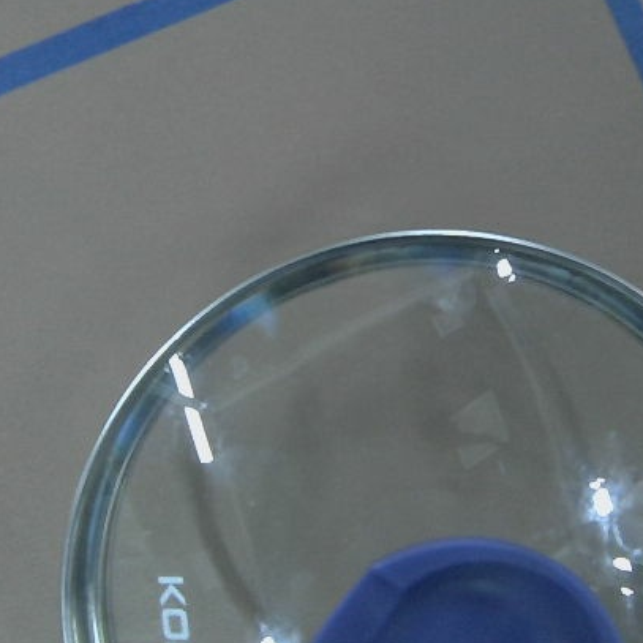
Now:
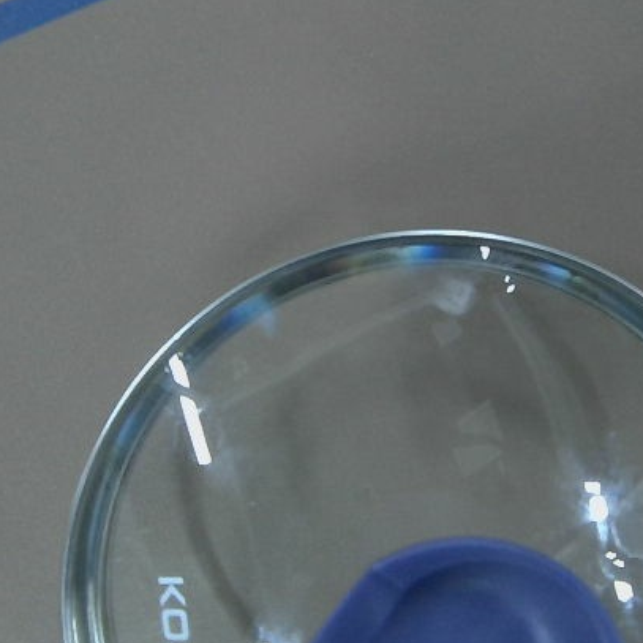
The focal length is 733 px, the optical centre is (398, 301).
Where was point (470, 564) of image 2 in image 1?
moved
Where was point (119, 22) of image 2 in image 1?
out of view
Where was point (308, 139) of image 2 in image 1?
[117, 262]
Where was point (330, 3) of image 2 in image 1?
[137, 132]
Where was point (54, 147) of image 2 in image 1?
out of view
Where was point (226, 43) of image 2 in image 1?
[35, 170]
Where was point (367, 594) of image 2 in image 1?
moved
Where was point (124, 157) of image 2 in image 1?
out of view
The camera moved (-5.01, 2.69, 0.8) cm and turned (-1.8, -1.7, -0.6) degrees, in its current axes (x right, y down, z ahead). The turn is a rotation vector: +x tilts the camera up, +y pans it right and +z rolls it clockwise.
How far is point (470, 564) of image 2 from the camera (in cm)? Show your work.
Match in image 1: it moved, so can't triangulate
Estimated depth ≈ 13.3 cm
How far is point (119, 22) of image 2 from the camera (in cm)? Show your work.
Match in image 1: out of view, so can't triangulate
Estimated depth ≈ 20.4 cm
